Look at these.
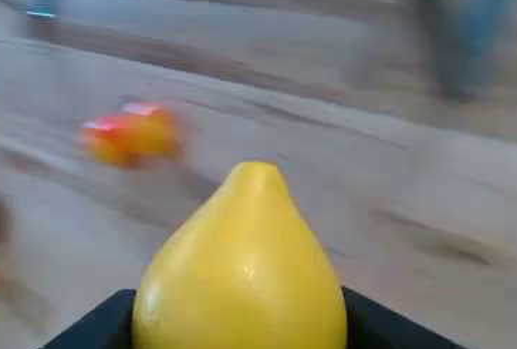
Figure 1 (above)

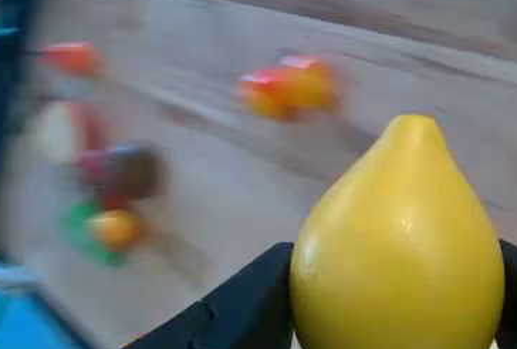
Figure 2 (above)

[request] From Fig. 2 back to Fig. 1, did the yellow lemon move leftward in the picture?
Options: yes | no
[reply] yes
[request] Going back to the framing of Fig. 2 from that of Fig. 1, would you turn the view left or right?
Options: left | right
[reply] left
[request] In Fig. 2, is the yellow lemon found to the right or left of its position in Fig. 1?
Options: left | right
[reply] right
